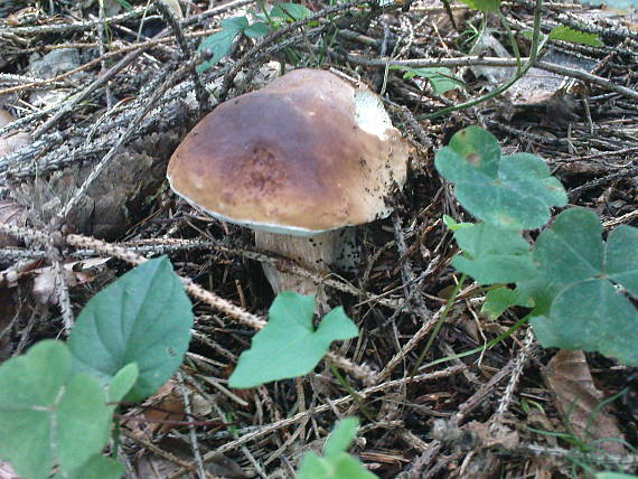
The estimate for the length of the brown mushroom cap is 100 mm.
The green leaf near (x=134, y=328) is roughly 39 mm across.
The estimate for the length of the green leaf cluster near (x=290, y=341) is 45 mm.
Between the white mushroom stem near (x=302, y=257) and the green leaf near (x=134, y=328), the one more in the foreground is the green leaf.
